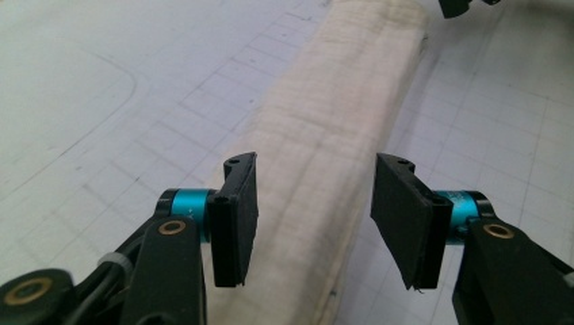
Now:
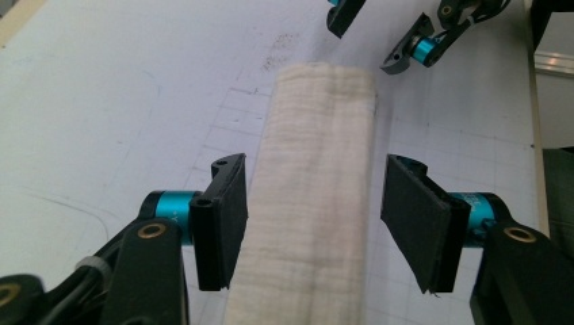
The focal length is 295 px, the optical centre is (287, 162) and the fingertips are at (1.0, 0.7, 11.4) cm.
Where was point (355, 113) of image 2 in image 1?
[401, 43]
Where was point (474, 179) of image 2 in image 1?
[511, 146]
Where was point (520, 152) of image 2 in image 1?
[573, 119]
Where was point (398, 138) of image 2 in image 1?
[434, 89]
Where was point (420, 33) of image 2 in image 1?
out of view
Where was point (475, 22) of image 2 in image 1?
out of view
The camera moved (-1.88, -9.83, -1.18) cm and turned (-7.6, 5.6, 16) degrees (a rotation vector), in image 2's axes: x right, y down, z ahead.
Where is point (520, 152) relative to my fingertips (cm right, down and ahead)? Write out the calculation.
In image 1: (573, 119)
Lens distortion: small
Without the rotation = (573, 119) rotated by (7.6, -5.6, -16) degrees = (506, 12)
Shift in y = 12 - 152 = -140 px
Pixels from centre = 12 - 162 = -150 px
Depth = (focal length * move down - pixels from centre * move ahead) / shift = (295 * (-9.83) - (-150) * (-1.18)) / (-140) = (-2899.85 - 177) / (-140) = -3076.85 / (-140) = 22.0 cm
Right of the camera: about 17.6 cm
Down from the camera: about -0.8 cm
From the fingertips = (right, down, depth) - fingertips = (17.6, -0.8, 22.0) - (1.0, 0.7, 11.4) = (16.6, -1.5, 10.6) cm
Is that point where the fingertips would close? no
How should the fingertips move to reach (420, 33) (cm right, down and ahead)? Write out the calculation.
In image 1: out of view, so can't triangulate
Depth: about 19.3 cm
Right of the camera: about 8.8 cm
Down from the camera: about -8.6 cm
From the fingertips = (right, down, depth) - fingertips = (8.8, -8.6, 19.3) - (1.0, 0.7, 11.4) = (7.8, -9.3, 7.9) cm
Is that point where the fingertips would close? no
